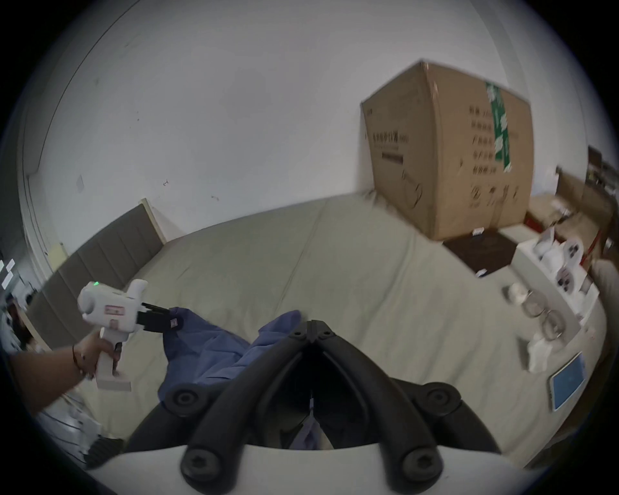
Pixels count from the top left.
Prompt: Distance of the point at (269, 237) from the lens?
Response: 69.9 centimetres

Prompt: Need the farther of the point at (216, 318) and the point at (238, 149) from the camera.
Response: the point at (238, 149)

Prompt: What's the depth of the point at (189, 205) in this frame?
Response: 101.8 centimetres

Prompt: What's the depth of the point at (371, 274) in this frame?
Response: 40.4 centimetres

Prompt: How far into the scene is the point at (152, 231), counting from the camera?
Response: 100.1 centimetres

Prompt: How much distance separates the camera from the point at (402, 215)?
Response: 62.2 centimetres

